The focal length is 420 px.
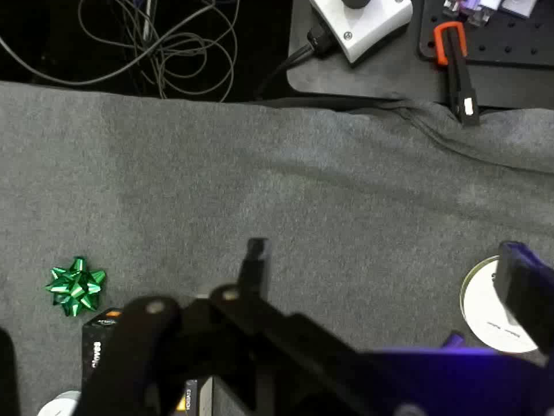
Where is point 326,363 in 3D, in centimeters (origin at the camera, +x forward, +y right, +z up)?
(8.2, 1.0, -3.0)

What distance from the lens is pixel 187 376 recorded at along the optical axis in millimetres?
116

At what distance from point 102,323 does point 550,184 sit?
19.59 inches

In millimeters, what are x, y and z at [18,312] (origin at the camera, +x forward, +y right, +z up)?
(549, -318, -130)

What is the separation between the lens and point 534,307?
0.13m

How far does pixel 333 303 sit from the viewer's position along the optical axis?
471mm

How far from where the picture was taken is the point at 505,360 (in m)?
0.09

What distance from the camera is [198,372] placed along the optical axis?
11.7 cm

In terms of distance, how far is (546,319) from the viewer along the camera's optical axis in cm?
12.4

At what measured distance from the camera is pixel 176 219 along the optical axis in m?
0.50

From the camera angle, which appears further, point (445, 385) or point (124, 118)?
point (124, 118)

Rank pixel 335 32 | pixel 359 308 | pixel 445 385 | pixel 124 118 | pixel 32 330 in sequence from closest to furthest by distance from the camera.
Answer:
pixel 445 385
pixel 335 32
pixel 359 308
pixel 124 118
pixel 32 330

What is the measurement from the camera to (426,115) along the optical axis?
0.44 m

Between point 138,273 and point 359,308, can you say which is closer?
point 359,308

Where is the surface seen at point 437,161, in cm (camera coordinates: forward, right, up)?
(44.0, 17.1, 5.0)

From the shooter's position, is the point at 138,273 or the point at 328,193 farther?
the point at 138,273

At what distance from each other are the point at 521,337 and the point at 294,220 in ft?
0.87

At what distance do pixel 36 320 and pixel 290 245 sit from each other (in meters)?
0.33

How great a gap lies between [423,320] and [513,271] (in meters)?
0.34

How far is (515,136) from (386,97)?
136 millimetres

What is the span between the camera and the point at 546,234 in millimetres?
425

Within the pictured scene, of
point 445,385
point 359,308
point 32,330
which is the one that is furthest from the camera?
point 32,330

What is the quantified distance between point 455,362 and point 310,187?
1.254 ft
